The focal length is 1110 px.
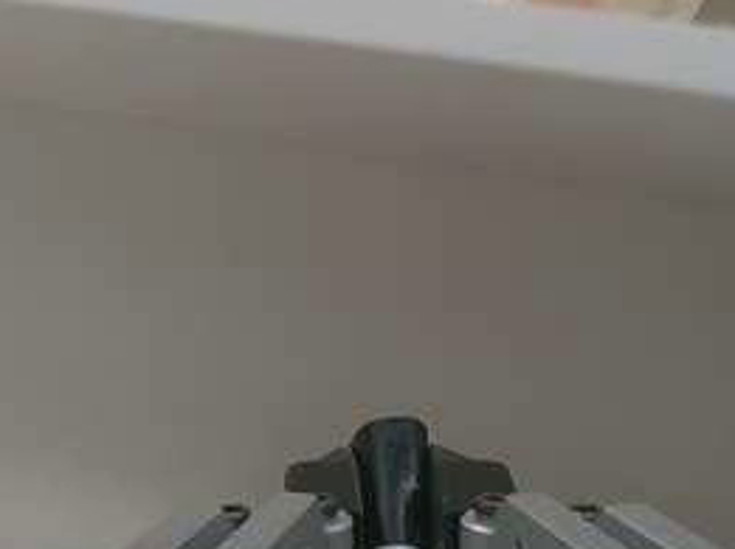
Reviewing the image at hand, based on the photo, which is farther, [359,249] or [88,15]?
[359,249]

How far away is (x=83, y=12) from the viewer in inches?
11.94

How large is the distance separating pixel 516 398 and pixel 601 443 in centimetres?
4.2

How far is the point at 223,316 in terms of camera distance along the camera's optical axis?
516 millimetres

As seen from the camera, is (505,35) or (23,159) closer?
(505,35)

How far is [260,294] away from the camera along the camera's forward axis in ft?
1.69

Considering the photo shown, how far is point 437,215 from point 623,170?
0.10m

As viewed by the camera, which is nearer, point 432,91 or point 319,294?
point 432,91

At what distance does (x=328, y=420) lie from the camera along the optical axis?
509mm

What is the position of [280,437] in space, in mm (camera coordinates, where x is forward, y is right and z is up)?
(512, -40, -75)

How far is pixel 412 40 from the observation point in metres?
0.28

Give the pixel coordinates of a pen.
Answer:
(390, 491)

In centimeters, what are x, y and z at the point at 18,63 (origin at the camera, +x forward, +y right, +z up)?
(41.1, -13.1, 8.0)

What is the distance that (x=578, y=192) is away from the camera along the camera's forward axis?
1.635ft

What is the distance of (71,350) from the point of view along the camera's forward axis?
1.720 ft

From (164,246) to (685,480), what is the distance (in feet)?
0.85

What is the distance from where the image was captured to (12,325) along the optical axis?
529mm

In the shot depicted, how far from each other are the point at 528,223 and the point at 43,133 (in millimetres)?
236
